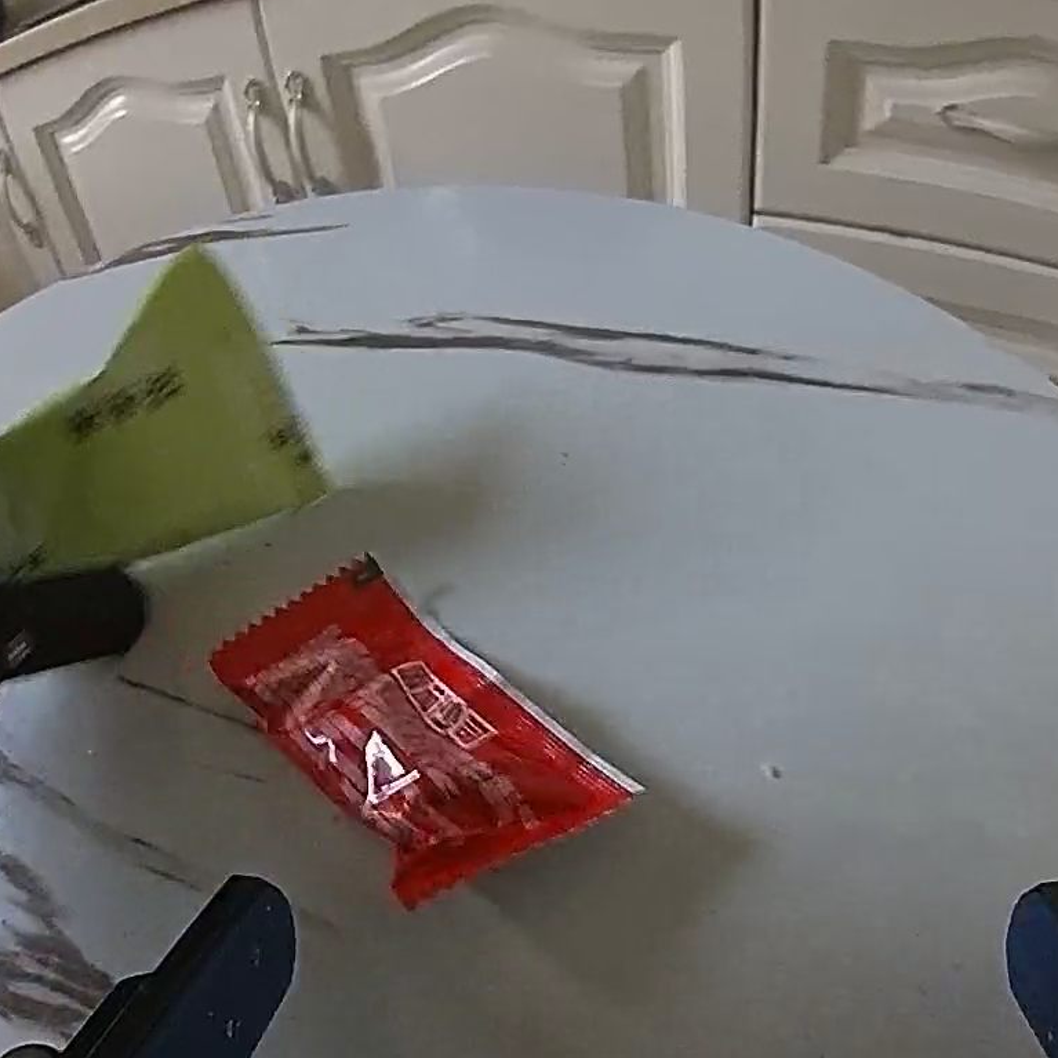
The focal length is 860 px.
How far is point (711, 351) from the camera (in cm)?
20.0
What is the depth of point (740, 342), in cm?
20.2
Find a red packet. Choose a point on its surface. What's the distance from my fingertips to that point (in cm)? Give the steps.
Where the fingertips would meet: pixel (652, 879), depth ≈ 12.9 cm
Red packet: pixel (413, 759), depth ≈ 13.3 cm
Forward = object depth − fingertip depth = 13.3 − 12.9 = 0.4 cm
Right of the fingertips ≈ -3.8 cm
Down from the fingertips ≈ -1.8 cm
Straight-line distance = √(forward² + right² + down²) = √(0.4² + (-3.8)² + (-1.8)²) = 4.2 cm
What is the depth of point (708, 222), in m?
0.241
